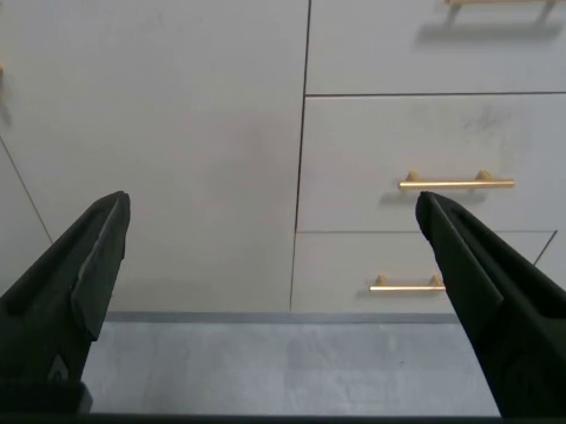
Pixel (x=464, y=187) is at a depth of 51.0 cm.
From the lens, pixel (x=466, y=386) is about 72.1 cm away.
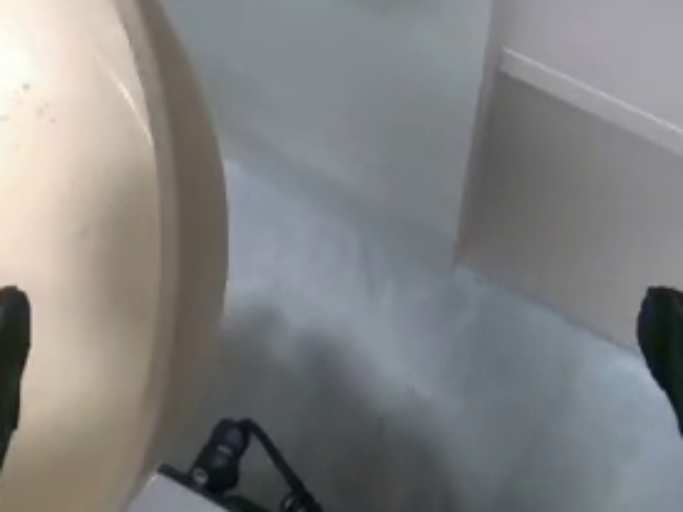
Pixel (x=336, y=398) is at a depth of 73.8 cm.
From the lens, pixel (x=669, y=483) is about 67.1 cm away.
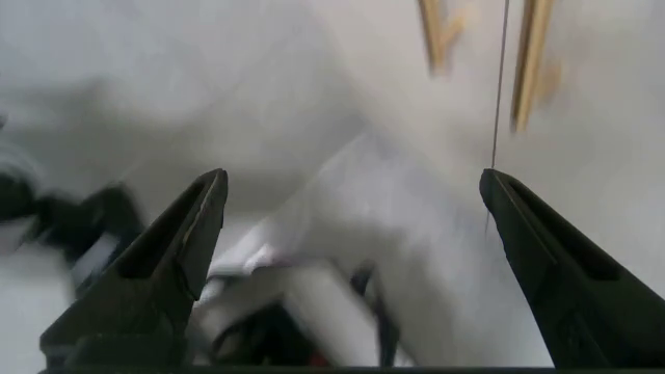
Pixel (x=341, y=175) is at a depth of 95.8 cm.
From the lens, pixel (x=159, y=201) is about 72.5 cm away.
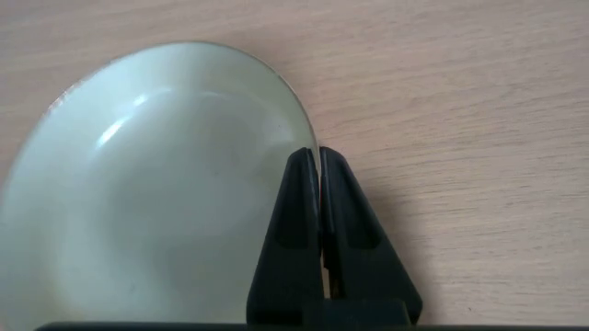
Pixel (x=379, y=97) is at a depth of 17.6 cm.
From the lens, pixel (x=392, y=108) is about 17.1 cm away.
